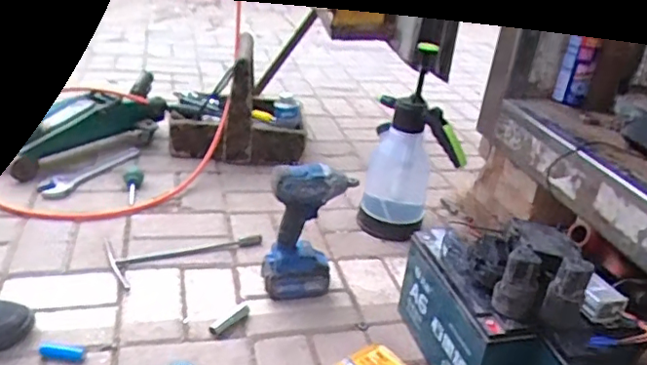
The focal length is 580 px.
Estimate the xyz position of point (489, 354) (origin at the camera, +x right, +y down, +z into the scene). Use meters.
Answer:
(0.215, 0.223, 0.748)

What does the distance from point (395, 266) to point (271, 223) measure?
28.5 centimetres

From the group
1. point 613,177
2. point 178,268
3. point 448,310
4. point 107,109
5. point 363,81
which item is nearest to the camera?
point 448,310

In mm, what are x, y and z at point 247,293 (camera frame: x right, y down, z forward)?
(-133, 195, 1019)

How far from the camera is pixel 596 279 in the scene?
80.5 cm

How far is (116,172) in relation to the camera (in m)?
1.35

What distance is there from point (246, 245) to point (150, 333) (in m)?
0.28

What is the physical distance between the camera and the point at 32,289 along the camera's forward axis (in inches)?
38.51

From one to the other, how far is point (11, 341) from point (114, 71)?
4.260 ft

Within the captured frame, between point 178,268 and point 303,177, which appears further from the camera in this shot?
point 178,268

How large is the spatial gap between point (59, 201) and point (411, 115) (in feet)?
2.43

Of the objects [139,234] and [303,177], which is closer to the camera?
[303,177]

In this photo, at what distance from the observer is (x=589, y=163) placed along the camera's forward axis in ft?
3.23

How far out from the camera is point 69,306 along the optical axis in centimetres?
95.1

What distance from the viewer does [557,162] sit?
1020 millimetres

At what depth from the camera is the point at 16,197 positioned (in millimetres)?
1194

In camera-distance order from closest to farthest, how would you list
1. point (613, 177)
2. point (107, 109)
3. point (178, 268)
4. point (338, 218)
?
1. point (613, 177)
2. point (178, 268)
3. point (338, 218)
4. point (107, 109)

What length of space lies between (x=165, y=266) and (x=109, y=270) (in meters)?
0.10

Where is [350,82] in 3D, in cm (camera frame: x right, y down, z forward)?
(9.6, -35.9, 207.3)

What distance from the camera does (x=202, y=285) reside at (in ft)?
3.33

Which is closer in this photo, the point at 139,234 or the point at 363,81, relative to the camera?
the point at 139,234

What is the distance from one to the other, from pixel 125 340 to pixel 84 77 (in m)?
1.29

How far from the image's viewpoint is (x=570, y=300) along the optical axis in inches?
29.08
